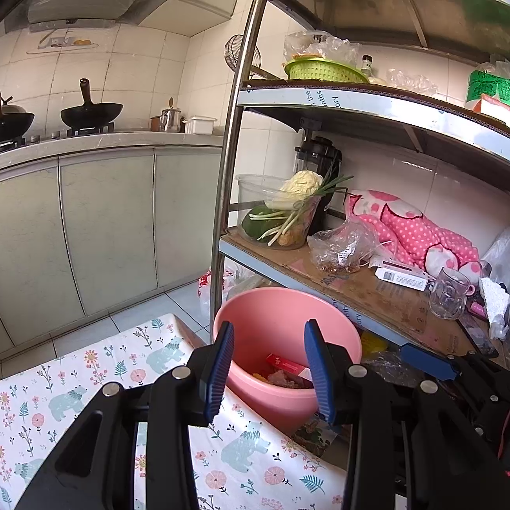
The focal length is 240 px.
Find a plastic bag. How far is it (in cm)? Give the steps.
Location: (336, 250)
Edges: (312, 261), (376, 236)
Span in the image = √((376 - 312)² + (261 - 236)²) = 69 px
Physical span ≈ 14.3 cm
Distance from the camera = focal length × physical span / span in the image = 240 × 14.3 / 69 = 49.7 cm
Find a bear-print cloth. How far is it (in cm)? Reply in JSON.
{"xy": [419, 243], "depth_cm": 57.0}
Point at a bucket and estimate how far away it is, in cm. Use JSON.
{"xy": [269, 319], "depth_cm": 45.8}
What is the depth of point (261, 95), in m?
0.438
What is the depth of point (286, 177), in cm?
92.4
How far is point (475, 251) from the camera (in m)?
0.486
